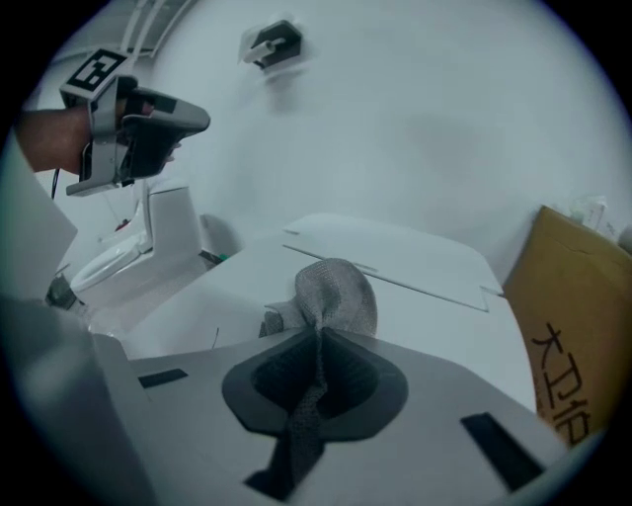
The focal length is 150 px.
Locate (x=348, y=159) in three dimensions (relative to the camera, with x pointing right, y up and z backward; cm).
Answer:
(8.3, 26.8, -38.0)

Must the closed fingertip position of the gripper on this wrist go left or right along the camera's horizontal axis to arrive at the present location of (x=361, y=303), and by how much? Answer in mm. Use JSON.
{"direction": "right", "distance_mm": 44}

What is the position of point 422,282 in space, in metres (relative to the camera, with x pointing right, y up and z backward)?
(0.135, -0.037, -0.170)

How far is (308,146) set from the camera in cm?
41.1

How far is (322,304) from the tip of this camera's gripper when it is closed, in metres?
0.018

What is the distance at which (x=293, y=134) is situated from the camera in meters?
0.410

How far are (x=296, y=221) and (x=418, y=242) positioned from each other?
0.867 ft

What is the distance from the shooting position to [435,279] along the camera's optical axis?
6.82 inches

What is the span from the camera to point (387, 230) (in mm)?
304

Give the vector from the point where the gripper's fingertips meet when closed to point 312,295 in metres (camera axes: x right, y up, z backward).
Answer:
(0.002, 0.019, -0.013)

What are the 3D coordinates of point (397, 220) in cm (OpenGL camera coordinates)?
(22.6, 9.4, -39.5)

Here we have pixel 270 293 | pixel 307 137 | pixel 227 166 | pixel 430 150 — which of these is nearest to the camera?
pixel 270 293

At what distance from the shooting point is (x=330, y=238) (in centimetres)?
27.0

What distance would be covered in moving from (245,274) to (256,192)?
1.724ft

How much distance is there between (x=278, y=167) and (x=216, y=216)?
605 mm

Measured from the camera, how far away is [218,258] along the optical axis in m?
1.026

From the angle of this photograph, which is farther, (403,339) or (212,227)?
(212,227)

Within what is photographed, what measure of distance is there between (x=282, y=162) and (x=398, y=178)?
382 millimetres

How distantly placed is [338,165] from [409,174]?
0.656 ft

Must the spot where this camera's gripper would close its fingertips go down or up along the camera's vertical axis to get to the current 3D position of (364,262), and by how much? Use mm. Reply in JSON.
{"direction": "up", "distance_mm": 41}

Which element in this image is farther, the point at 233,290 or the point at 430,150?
the point at 430,150

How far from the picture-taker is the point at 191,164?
752mm

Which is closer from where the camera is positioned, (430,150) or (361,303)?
(361,303)

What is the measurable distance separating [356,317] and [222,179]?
2.872 feet

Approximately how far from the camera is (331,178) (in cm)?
42.8

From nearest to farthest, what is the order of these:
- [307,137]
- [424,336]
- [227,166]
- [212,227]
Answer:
[424,336]
[307,137]
[227,166]
[212,227]

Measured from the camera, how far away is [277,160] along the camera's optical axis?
0.480 meters
